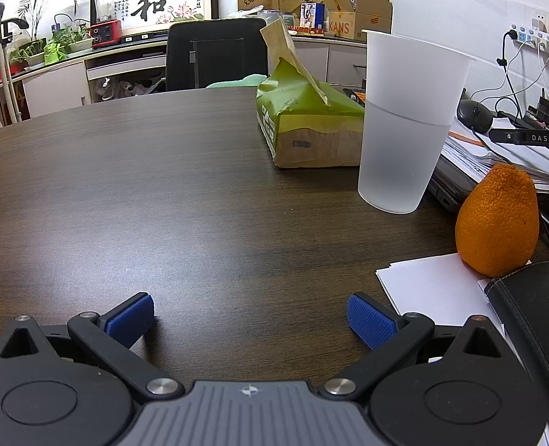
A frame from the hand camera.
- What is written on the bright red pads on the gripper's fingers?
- The pads are blue, with no visible writing.
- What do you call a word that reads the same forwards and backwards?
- A palindrome
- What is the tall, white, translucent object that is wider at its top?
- A plastic cup
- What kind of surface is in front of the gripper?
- A dark brown wooden tabletop
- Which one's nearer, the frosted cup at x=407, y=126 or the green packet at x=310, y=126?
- the frosted cup
